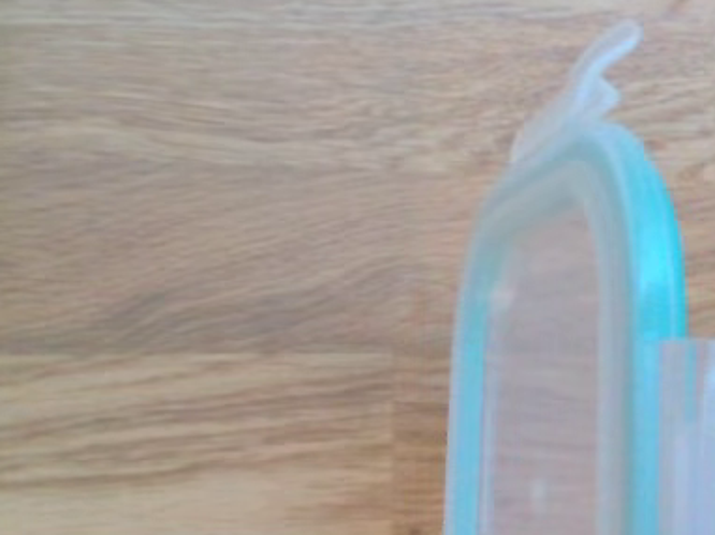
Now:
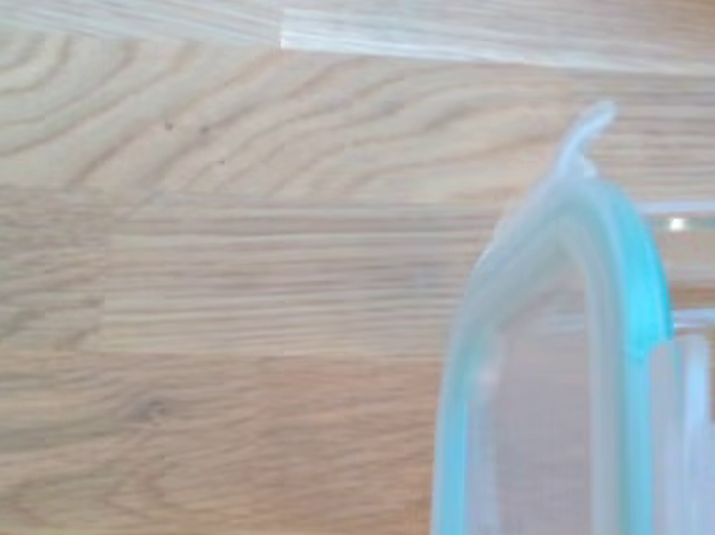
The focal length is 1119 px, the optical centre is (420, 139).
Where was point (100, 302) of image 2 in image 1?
[713, 132]
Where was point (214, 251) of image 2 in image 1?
out of view
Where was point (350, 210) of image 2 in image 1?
out of view
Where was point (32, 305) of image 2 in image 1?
[653, 135]
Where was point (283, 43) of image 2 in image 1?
out of view
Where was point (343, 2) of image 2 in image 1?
out of view
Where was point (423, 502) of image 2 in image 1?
out of view
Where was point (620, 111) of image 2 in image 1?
out of view
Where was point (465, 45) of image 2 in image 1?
out of view
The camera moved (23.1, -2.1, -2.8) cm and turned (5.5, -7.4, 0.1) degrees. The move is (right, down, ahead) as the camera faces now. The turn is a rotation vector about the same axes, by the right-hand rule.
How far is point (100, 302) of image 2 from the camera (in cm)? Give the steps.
Match in image 1: (713, 132)
Lens distortion: small
Corrected for the turn = (713, 132) rotated by (-5.5, 7.4, -0.1) degrees = (876, 241)
Parallax in x = 876 - 100 = 776 px
Pixels from centre = 876 - 420 = 456 px
Depth = (focal length · move right - pixels from centre · move ahead) / parallax = (1119 · 23.1 - 456 · (-2.8)) / 776 = (25848.9 - (-1276.8)) / 776 = 27125.7 / 776 = 35.0 cm
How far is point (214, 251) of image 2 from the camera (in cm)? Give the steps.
Match in image 1: out of view, so can't triangulate
Depth ≈ 36.0 cm
